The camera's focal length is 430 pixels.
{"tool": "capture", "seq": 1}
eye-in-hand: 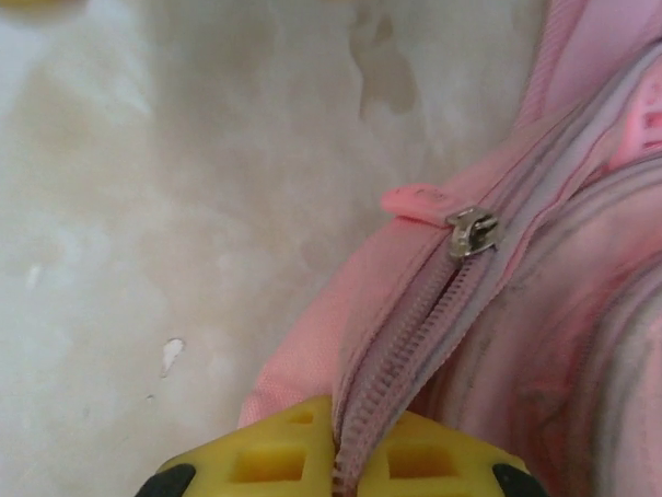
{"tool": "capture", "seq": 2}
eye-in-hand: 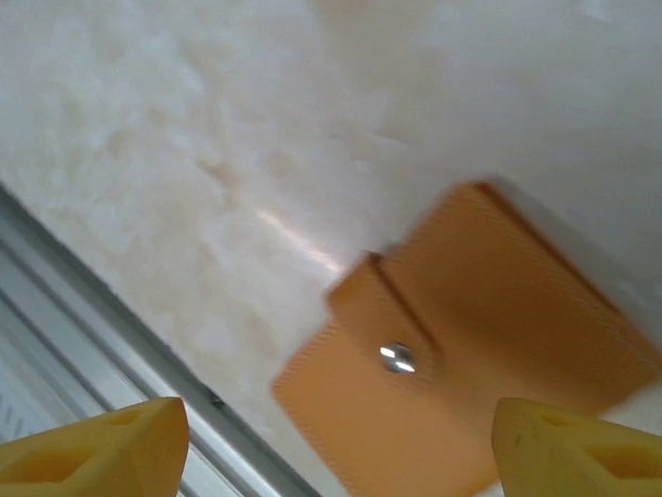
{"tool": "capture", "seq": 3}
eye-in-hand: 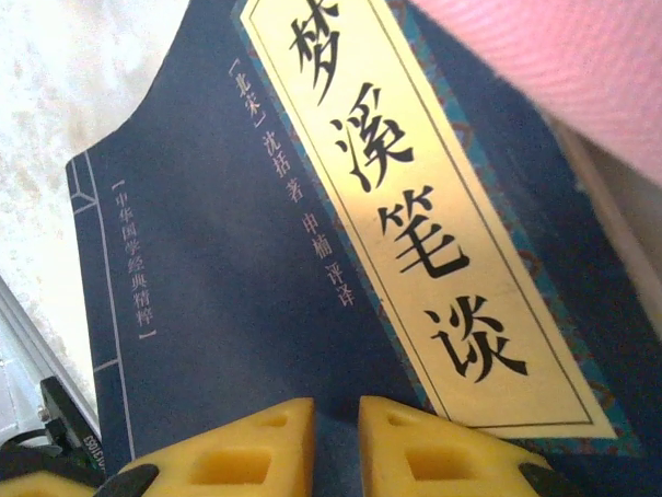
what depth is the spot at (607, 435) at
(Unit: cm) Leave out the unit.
6.2
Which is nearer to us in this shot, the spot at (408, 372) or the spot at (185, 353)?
spot at (408, 372)
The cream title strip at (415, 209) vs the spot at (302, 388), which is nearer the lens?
cream title strip at (415, 209)
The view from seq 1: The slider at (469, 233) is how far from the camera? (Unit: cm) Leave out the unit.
8.5
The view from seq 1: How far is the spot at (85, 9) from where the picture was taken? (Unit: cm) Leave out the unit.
13.4
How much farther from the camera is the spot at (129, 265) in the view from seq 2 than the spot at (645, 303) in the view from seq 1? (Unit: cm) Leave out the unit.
9.6
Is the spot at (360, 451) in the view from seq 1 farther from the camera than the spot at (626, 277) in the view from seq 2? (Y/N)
N.
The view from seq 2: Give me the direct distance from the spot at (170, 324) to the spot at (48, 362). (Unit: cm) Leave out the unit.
10.3
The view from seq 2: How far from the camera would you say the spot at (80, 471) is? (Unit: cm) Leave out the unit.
6.2
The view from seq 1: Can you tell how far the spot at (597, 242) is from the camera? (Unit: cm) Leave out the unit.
12.2
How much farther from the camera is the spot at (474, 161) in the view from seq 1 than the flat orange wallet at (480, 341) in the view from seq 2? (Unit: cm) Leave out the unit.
5.3
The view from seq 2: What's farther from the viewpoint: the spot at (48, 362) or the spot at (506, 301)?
spot at (48, 362)
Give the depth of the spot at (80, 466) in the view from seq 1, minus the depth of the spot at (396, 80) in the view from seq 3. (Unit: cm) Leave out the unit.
5.2
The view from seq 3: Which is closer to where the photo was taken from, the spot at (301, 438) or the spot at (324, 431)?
spot at (301, 438)
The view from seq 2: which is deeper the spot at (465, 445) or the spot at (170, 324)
spot at (170, 324)
